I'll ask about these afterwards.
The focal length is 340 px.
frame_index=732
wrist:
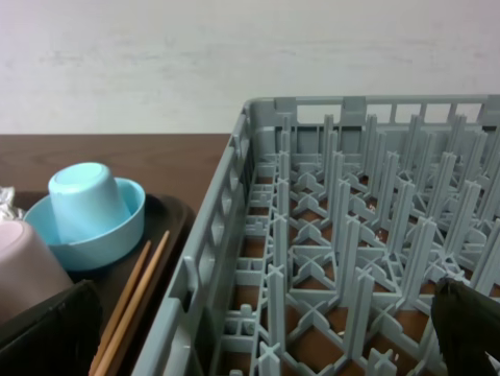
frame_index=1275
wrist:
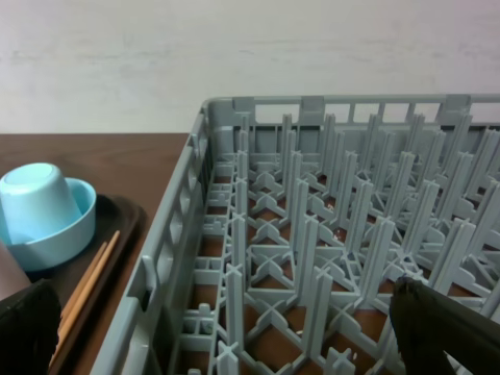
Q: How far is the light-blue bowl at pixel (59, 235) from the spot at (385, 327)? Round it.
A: ~11 inches
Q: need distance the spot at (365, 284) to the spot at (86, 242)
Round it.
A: ~11 inches
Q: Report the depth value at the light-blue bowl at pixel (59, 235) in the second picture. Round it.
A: ~12 inches
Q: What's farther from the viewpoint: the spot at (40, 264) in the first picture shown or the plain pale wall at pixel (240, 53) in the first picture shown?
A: the plain pale wall at pixel (240, 53) in the first picture shown
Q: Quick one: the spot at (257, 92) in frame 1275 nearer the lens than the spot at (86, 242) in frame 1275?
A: no
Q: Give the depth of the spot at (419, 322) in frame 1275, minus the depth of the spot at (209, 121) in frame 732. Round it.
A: -20 inches
